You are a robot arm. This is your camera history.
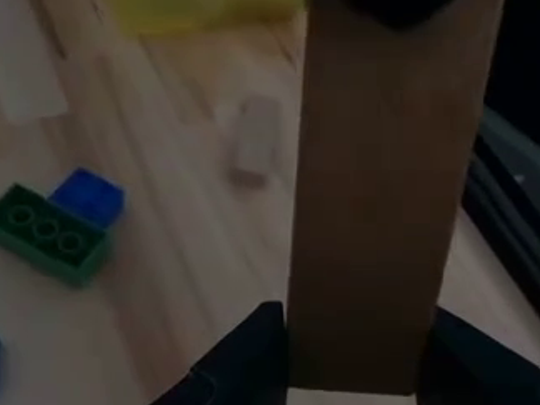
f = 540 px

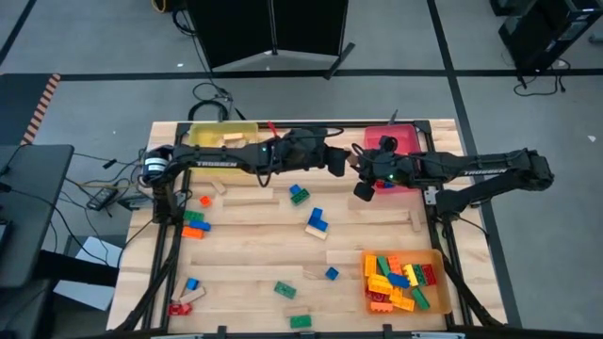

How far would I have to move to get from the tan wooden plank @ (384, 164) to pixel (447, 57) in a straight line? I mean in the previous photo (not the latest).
My estimate is 0.018 metres.
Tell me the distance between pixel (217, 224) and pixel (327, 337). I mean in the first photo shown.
The distance is about 0.279 metres.
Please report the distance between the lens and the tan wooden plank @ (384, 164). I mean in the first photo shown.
The depth is 0.084 metres.
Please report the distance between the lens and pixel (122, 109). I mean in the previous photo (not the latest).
The camera is 0.404 metres from pixel (122, 109).
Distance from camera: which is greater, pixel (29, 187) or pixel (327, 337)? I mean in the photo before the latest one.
Pixel (29, 187) sits farther back.
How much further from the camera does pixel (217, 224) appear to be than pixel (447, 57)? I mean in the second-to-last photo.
Pixel (217, 224) is farther by 0.291 metres.
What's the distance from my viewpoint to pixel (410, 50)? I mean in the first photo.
Looks like 0.078 metres.
